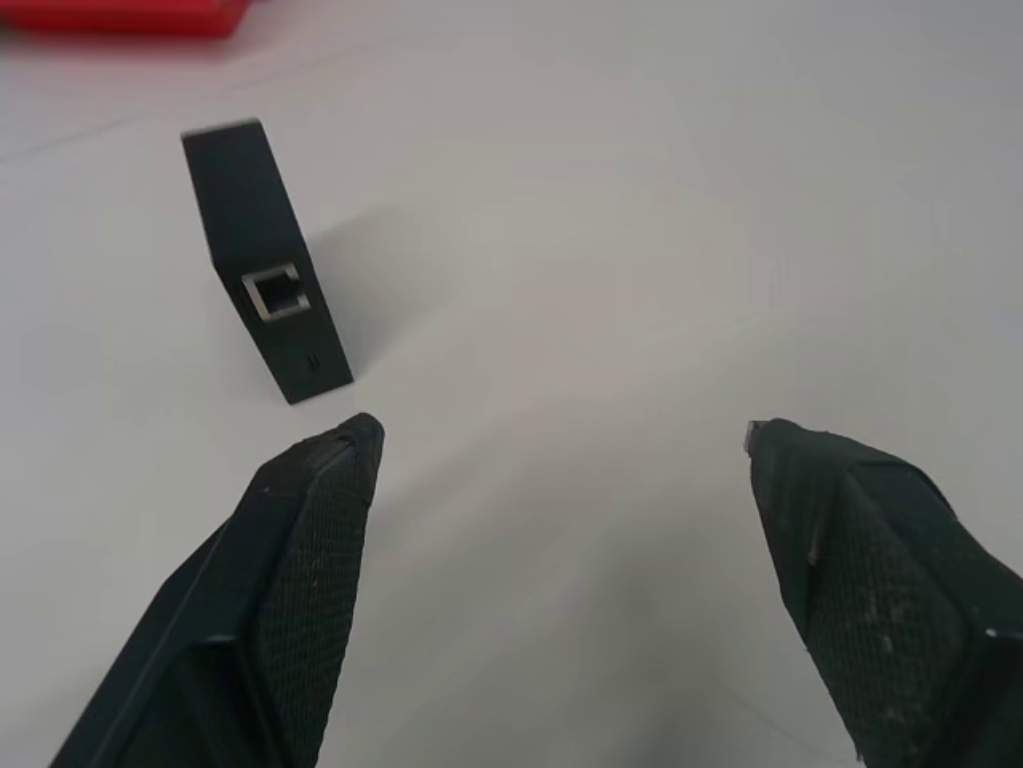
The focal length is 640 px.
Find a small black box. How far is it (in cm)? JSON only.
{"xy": [253, 236], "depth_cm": 13.6}
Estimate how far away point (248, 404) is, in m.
0.172
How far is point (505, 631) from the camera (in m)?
0.119
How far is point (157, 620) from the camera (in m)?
0.060
